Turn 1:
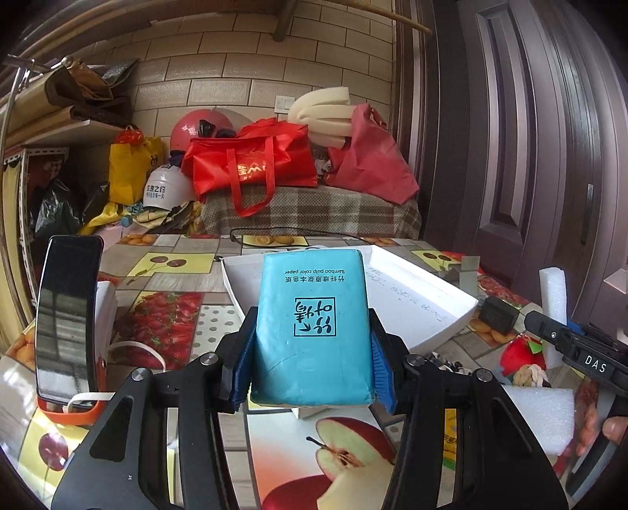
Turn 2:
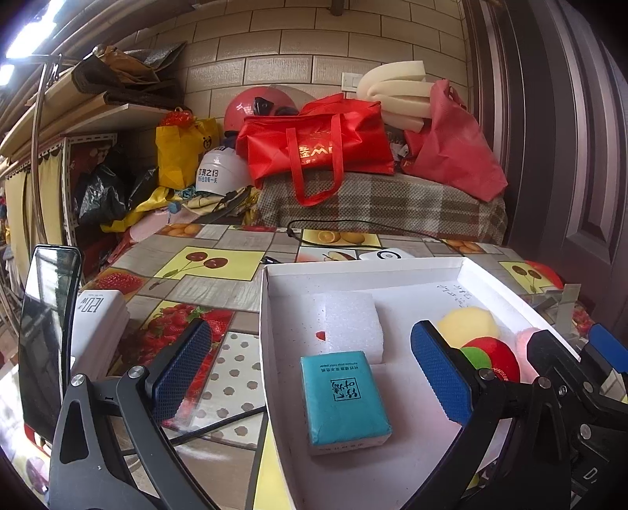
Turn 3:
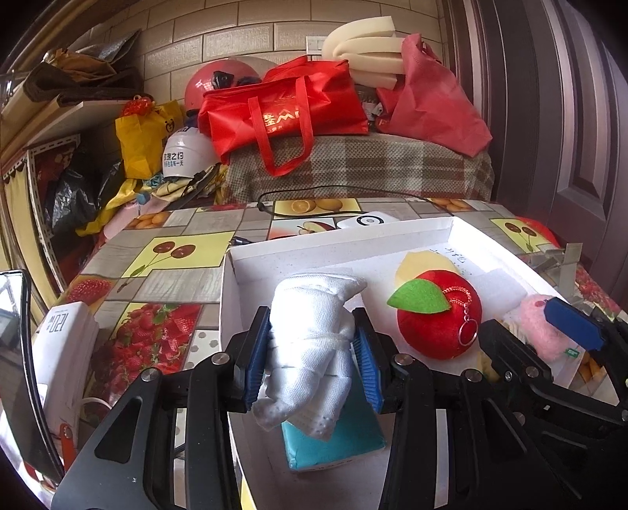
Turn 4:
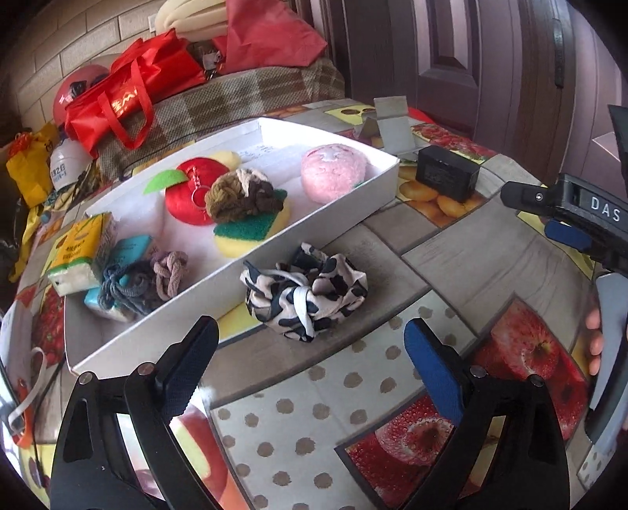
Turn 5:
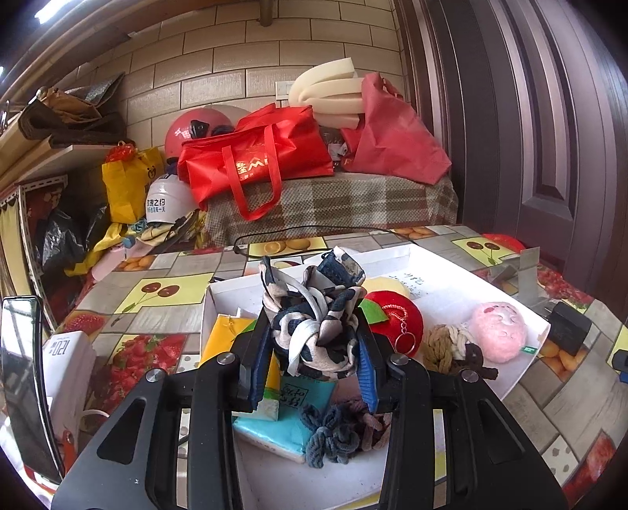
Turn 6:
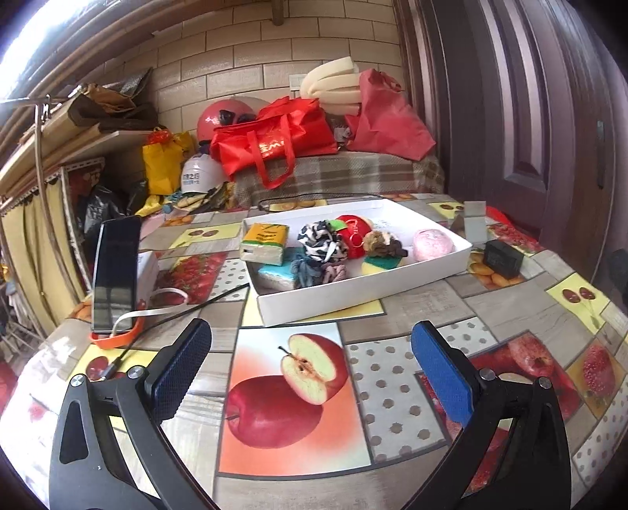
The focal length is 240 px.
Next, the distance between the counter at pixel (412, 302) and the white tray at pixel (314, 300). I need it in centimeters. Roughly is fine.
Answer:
12
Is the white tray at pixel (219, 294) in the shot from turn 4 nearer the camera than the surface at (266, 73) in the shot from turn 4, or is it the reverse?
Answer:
white tray at pixel (219, 294) in the shot from turn 4
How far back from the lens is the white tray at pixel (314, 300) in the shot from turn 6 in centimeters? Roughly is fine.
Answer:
24
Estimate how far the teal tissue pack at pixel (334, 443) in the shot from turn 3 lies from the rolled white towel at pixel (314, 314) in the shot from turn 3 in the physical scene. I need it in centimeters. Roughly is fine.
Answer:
7
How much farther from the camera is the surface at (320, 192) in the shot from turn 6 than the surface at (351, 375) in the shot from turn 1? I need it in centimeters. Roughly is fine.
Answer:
70
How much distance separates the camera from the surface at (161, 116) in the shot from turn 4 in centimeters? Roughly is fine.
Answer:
45
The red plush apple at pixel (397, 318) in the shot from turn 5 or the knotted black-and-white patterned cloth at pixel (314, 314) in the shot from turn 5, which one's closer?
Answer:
knotted black-and-white patterned cloth
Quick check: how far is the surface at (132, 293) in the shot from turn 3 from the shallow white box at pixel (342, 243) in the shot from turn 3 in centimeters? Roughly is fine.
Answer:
26
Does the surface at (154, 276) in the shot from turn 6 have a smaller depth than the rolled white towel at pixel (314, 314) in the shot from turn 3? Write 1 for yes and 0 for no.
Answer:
0
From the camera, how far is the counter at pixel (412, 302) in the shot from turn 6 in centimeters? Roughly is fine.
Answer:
26
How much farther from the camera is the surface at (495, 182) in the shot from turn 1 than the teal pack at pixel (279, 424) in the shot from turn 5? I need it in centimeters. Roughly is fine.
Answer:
53
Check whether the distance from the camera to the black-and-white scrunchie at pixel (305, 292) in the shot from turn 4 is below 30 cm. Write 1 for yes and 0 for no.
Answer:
1
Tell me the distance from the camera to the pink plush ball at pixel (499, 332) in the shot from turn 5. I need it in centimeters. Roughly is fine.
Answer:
16
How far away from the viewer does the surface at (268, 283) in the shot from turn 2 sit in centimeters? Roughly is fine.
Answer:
27
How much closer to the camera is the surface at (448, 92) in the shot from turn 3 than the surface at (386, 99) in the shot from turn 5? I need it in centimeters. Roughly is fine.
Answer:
10
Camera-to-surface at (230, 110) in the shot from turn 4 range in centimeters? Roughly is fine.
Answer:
53
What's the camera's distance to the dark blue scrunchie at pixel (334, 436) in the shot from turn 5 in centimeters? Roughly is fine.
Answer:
10
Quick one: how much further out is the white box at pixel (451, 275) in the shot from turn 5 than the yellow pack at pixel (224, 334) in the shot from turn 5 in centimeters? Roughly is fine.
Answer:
13
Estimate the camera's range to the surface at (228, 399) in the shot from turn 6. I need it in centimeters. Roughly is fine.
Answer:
16
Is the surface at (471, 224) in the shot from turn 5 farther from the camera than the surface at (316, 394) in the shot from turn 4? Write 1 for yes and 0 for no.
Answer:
1
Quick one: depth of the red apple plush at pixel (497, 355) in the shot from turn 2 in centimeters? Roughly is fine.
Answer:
12
